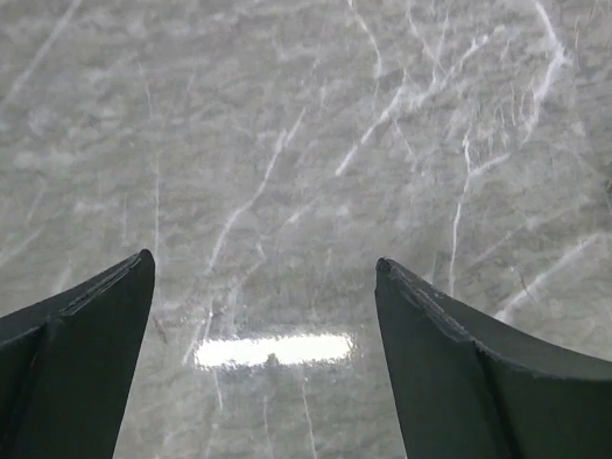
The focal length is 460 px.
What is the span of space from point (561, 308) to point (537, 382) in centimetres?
22.9

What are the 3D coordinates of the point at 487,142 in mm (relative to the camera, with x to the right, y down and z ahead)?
(117, -56, 298)

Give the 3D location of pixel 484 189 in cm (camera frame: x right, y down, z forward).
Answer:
(11.0, -2.5, 28.7)

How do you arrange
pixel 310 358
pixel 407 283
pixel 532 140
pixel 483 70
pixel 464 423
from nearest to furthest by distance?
1. pixel 464 423
2. pixel 407 283
3. pixel 310 358
4. pixel 532 140
5. pixel 483 70

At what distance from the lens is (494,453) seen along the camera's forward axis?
0.07m

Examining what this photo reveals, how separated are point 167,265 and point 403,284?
0.20 meters

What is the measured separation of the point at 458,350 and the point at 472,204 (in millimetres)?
217

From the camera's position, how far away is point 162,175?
31.0cm

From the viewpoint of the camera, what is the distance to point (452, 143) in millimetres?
300

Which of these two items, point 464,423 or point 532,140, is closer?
point 464,423

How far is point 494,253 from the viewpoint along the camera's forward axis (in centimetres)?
27.1

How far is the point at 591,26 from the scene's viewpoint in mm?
324

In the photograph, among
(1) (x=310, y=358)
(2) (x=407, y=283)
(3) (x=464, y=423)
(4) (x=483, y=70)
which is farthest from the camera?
(4) (x=483, y=70)

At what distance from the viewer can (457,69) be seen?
0.32m

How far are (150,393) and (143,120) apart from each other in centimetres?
19.1

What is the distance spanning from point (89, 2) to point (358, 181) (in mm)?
293

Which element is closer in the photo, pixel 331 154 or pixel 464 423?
pixel 464 423

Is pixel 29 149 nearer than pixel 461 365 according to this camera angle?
No

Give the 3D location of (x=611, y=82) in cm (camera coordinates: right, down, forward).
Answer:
(20.2, -9.8, 30.6)

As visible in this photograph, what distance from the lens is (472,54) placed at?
0.32 meters

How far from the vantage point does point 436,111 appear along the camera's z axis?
0.31m

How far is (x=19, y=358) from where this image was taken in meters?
0.07

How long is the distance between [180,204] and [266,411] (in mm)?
141
